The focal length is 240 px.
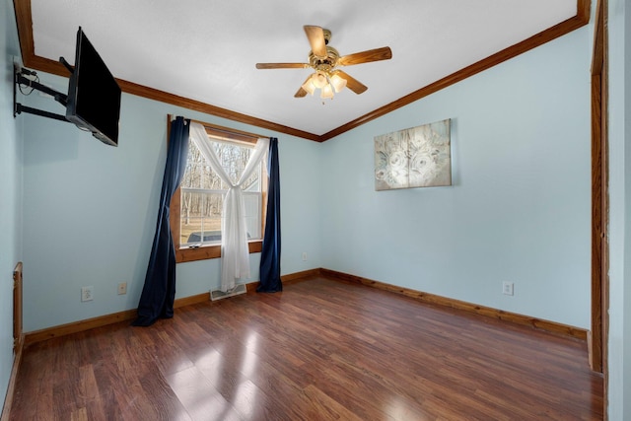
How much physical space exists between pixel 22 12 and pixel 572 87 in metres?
4.26

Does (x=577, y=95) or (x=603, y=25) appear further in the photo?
(x=577, y=95)

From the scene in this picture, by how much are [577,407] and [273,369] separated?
1792 millimetres

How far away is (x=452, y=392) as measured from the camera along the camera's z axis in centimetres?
148

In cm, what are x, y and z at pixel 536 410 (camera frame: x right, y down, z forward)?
(122, 110, 134)

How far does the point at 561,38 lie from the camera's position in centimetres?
215

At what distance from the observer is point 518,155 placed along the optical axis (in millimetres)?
2371

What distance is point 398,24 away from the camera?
2006 mm

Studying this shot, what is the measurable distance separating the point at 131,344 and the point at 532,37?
4.45 metres

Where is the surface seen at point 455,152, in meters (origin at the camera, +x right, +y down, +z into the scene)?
(1.59, -0.66, 2.78)

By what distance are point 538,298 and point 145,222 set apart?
3.96 m

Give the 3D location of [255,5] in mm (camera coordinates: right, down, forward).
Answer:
(-429, -1473, 1753)

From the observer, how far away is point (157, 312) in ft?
8.09

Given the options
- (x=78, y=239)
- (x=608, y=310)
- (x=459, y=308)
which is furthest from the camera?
(x=459, y=308)

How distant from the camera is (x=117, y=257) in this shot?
2.44 m

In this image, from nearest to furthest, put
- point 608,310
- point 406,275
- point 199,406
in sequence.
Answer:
point 608,310
point 199,406
point 406,275

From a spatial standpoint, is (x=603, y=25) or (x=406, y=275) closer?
(x=603, y=25)

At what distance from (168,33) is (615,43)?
2596 mm

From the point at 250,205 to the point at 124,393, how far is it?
2493 mm

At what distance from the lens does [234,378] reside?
163cm

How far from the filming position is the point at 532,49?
229 cm

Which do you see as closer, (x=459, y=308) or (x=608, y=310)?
(x=608, y=310)

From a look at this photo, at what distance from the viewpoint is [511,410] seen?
134 cm
